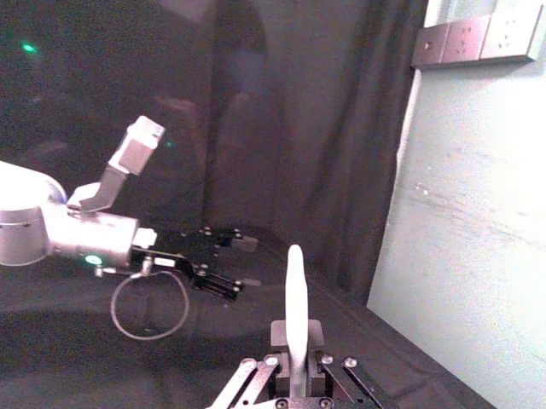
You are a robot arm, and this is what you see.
Based on this photo, what's the distance between the surface at (66, 18) and the surface at (517, 323)? Reply in plain English.
Answer: They're about 105.7 cm apart.
Tell me if the surface at (187, 211) is nearer to the camera than 200 cm. (yes/no)
Answer: yes
Distance from the surface at (270, 59) to the surface at (186, 310)? Reply in plain English.
Answer: That's roughly 61.5 cm.
